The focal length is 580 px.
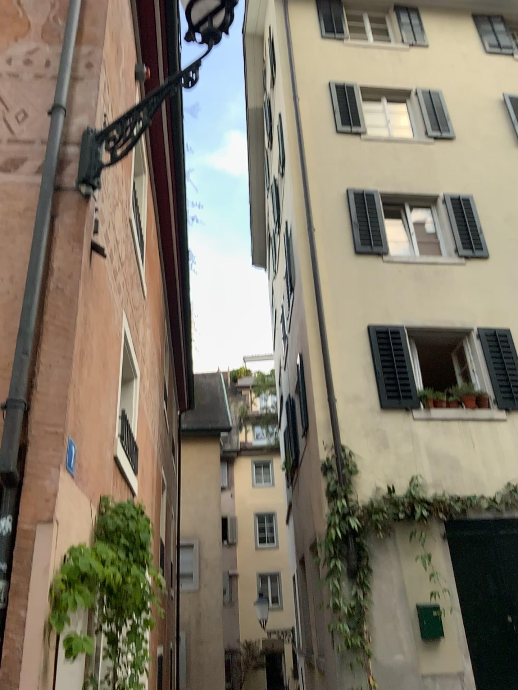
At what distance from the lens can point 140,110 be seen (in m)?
3.27

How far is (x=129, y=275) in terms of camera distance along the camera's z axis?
4.32m

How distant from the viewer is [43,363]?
9.06 ft

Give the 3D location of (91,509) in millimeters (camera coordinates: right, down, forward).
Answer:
(-1028, 1017, 3541)

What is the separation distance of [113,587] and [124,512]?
61 cm

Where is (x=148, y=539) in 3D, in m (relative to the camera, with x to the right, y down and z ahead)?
(-0.77, 1.35, 3.99)

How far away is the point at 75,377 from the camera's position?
9.82 feet

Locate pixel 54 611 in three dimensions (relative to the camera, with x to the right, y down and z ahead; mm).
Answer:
(-976, 1273, 2744)

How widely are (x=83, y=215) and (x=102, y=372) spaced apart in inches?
43.6

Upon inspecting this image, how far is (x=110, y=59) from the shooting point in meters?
3.92

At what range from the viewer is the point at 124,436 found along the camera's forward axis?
13.4 feet

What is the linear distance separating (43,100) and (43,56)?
38cm

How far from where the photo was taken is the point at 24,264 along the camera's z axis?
10.1 ft

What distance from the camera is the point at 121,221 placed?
4141mm

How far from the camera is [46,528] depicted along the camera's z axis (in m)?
2.49
